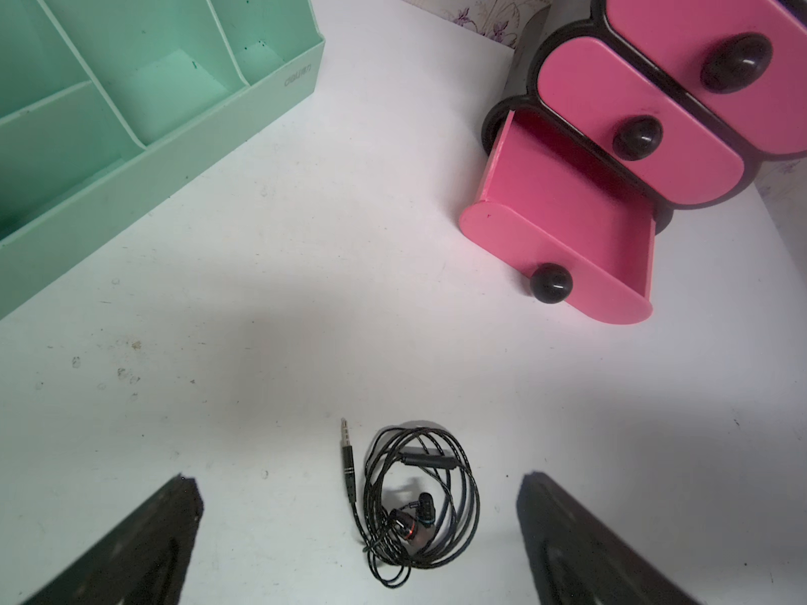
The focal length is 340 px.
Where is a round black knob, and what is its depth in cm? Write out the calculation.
Pixel: (735, 64)
Endpoints: (720, 43), (752, 82)
Size in pixels = sqrt((752 - 720)^2 + (82 - 43)^2) = 50 px
Real size ≈ 2.9 cm
Distance from the camera = focal length * real size / size in pixels = 340 * 2.9 / 50 = 19.7 cm
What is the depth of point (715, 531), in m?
0.28
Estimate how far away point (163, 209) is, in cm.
21.7
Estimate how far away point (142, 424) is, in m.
0.18
